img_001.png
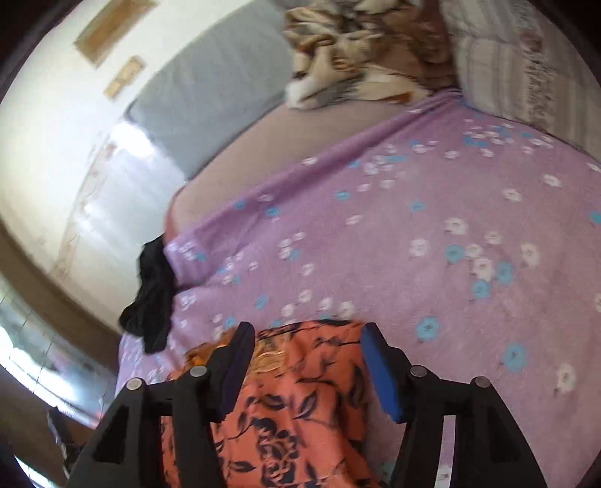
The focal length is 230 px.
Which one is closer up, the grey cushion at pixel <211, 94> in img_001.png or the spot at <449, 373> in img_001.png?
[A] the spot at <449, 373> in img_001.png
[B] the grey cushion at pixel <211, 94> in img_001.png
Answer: [A] the spot at <449, 373> in img_001.png
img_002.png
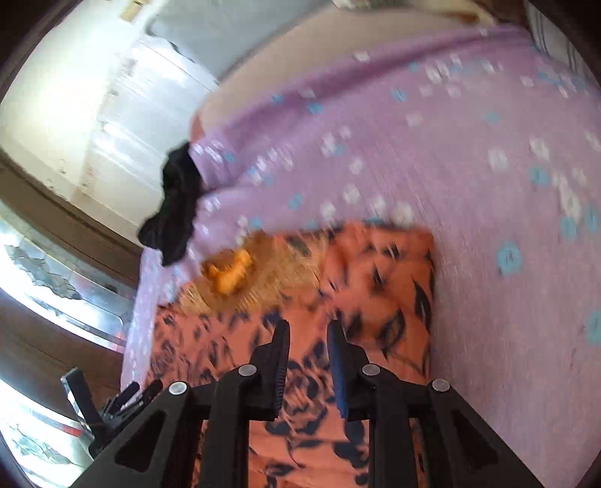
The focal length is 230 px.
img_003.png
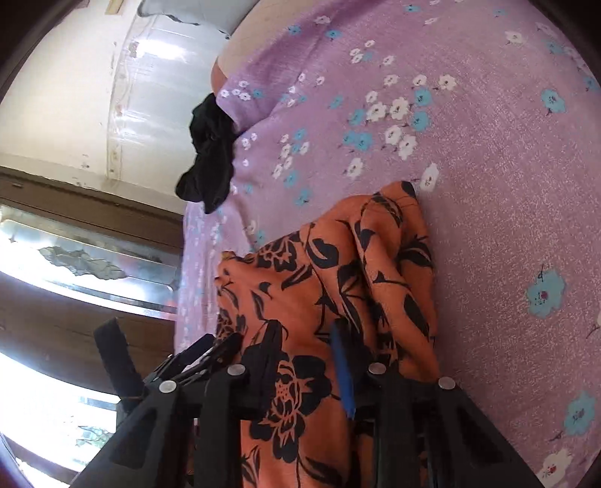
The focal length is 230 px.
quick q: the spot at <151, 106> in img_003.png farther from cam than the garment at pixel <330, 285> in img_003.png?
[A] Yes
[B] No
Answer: [A] Yes
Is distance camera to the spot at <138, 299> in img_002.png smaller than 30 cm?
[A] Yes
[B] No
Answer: [B] No
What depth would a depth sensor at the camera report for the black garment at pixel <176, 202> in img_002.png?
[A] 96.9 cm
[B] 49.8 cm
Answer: [B] 49.8 cm
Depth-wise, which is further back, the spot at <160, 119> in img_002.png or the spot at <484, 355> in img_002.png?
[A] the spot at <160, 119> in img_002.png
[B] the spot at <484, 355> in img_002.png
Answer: [A] the spot at <160, 119> in img_002.png
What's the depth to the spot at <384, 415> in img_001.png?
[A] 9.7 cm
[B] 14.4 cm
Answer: [B] 14.4 cm
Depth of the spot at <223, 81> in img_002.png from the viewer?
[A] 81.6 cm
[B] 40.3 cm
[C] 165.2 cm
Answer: [B] 40.3 cm
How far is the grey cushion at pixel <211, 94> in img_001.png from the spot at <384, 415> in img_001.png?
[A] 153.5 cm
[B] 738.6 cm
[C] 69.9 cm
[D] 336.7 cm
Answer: [C] 69.9 cm
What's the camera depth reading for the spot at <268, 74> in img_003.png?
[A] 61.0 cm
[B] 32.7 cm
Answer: [B] 32.7 cm
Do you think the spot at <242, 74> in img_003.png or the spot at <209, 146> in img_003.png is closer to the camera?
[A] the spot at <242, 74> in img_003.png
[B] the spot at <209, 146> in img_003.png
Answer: [A] the spot at <242, 74> in img_003.png
